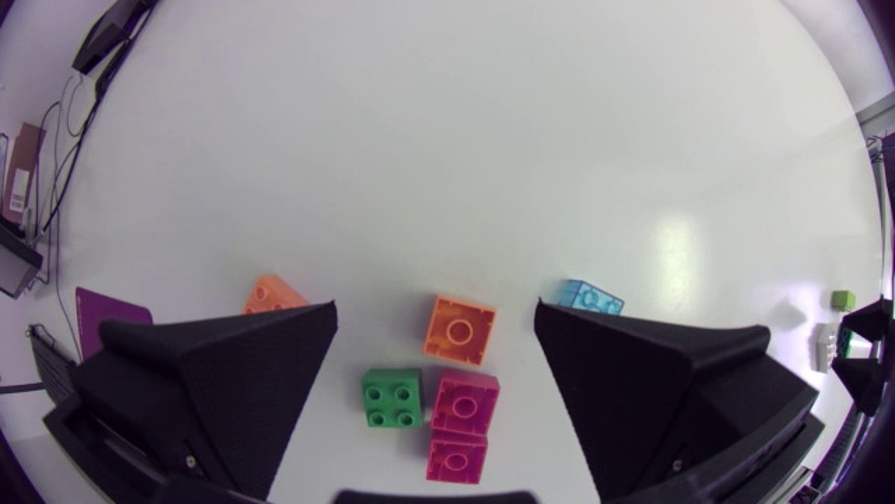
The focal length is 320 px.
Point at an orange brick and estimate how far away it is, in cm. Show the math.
Position in the image: (459, 329)
Opposite edges: (428, 324), (488, 338)
Apparent size = √((488 − 428)² + (338 − 324)²) = 62 px
Physical size ≈ 3.3 cm
Distance from the camera = focal length × physical size ÷ apparent size = 320 × 3.3 ÷ 62 = 17.0 cm
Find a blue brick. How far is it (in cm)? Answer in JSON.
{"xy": [583, 296], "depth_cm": 15.2}
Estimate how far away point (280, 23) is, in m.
0.22
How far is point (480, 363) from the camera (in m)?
0.16
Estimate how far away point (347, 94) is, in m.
0.20
